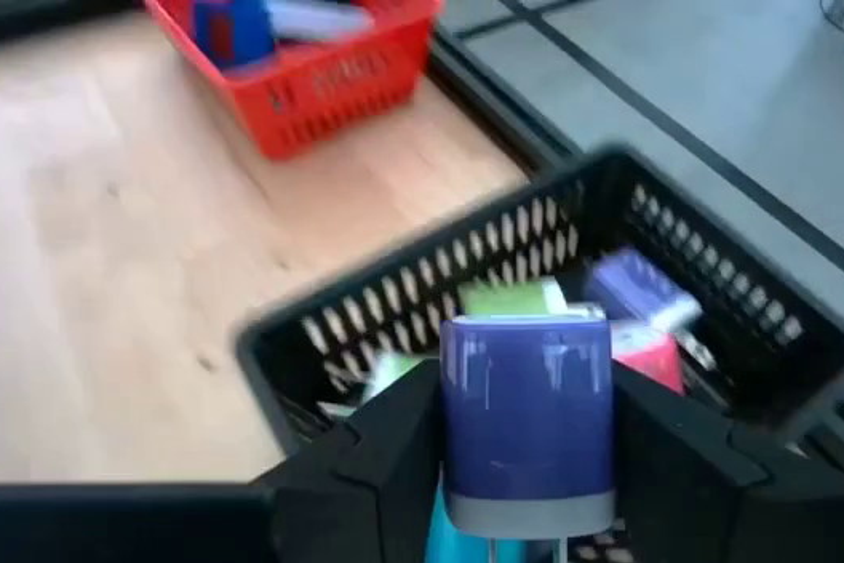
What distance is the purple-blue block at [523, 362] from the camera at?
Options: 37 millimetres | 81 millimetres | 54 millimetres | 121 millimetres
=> 81 millimetres
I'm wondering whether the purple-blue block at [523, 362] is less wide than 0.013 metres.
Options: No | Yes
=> No
